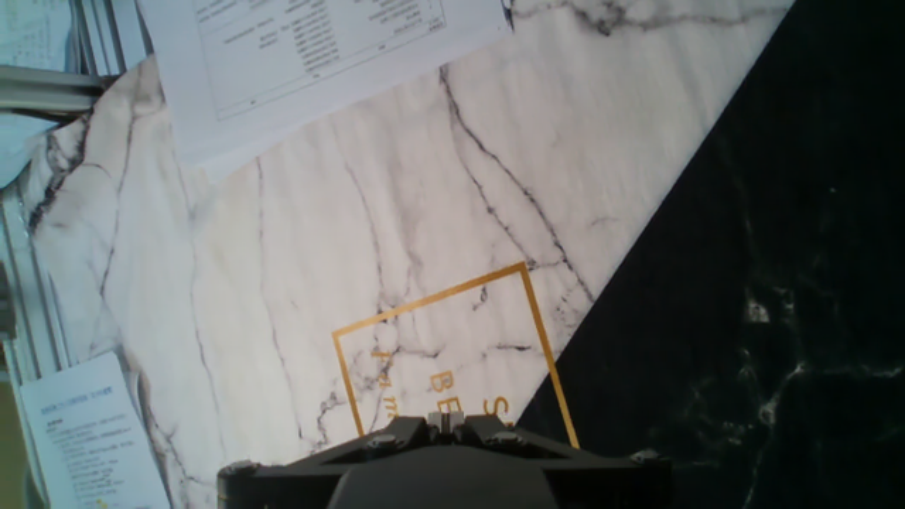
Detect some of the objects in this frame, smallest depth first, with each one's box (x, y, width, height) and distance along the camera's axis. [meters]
- white printed paper: [141, 0, 369, 170], 0.512 m
- white printed paper: [21, 352, 149, 157], 0.653 m

